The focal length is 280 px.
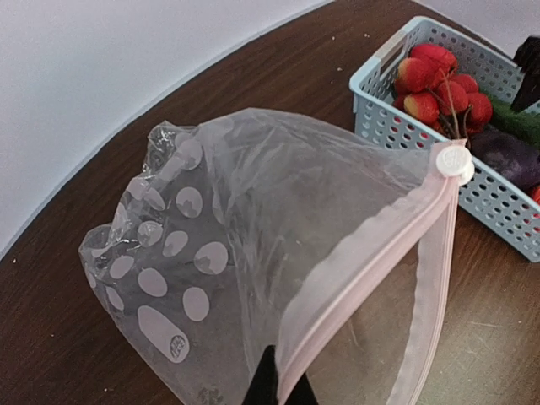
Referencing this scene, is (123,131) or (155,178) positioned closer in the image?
(155,178)

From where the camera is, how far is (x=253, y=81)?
377mm

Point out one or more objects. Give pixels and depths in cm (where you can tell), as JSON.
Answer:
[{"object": "pale pink zipper", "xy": [380, 254]}, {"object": "basket", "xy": [396, 126], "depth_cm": 24.1}, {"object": "white slider", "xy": [452, 161], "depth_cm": 9.0}]

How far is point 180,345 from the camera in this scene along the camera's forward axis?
0.251 m

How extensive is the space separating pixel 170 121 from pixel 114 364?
0.319 meters

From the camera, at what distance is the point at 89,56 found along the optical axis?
0.926 feet

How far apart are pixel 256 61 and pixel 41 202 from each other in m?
0.413

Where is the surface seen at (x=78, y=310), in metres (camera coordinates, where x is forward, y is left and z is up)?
(0.274, 0.243, -0.122)

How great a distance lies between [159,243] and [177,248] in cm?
2.5

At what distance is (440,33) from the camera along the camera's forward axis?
28.9 centimetres

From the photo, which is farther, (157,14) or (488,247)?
(157,14)

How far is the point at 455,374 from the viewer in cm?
20.7

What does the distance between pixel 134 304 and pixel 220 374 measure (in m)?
0.116

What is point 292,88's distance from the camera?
1.190 feet

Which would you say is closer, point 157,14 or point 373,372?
point 373,372

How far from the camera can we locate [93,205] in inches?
12.95

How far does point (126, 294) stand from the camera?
0.269m

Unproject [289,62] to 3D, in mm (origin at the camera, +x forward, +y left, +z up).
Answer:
(386, -19, 223)
